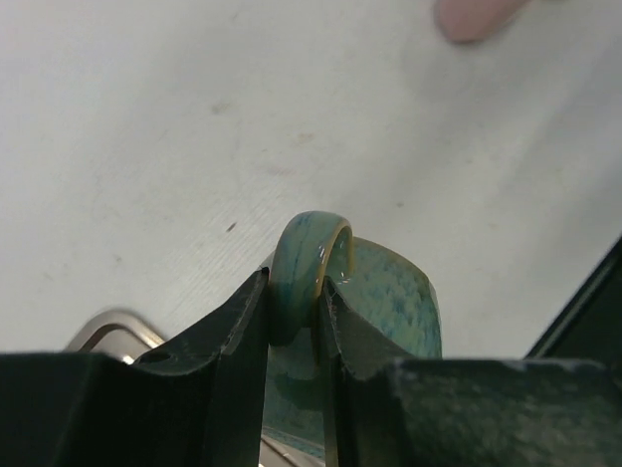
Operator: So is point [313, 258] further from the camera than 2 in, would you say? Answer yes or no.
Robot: yes
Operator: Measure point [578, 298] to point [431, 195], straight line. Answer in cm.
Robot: ~21.0 cm
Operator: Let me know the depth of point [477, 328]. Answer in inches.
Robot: I'd estimate 17.2 in.
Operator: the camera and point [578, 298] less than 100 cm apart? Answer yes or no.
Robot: yes
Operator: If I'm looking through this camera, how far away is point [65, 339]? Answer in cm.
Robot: It's roughly 40.2 cm from the lens.
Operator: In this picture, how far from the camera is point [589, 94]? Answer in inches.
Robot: 17.8 in or so.
